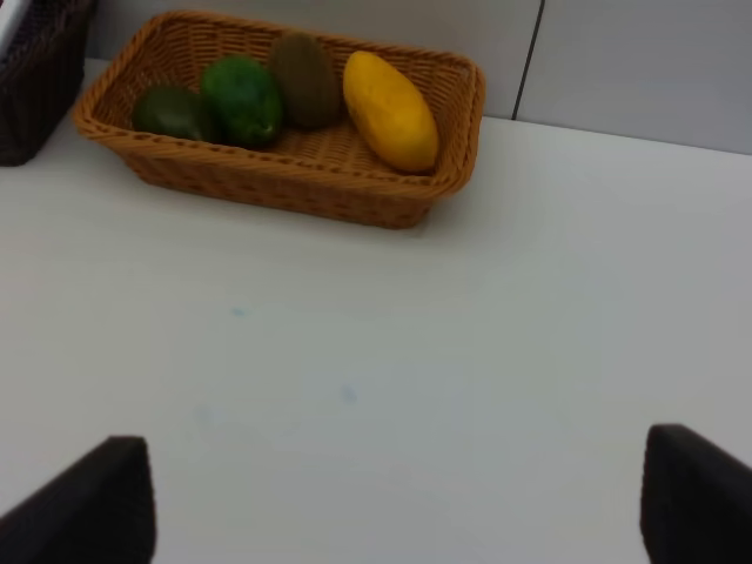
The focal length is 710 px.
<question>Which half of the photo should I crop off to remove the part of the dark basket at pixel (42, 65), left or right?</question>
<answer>left</answer>
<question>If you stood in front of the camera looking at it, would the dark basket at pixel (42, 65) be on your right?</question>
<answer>yes</answer>
